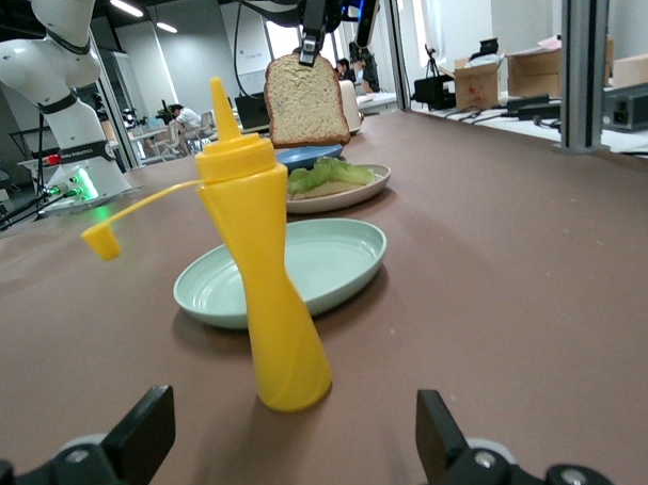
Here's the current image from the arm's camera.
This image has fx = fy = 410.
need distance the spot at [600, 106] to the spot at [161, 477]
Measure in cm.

Around 68.6 centimetres.

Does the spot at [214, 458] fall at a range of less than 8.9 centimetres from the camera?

No

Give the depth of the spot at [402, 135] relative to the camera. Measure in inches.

The spot at [402, 135] sits about 42.8 inches away.

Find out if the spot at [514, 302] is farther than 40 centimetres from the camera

No

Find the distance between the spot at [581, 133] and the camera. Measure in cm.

I'd estimate 59.8 centimetres.

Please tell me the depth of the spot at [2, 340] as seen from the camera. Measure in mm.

It's roughly 404 millimetres from the lens.

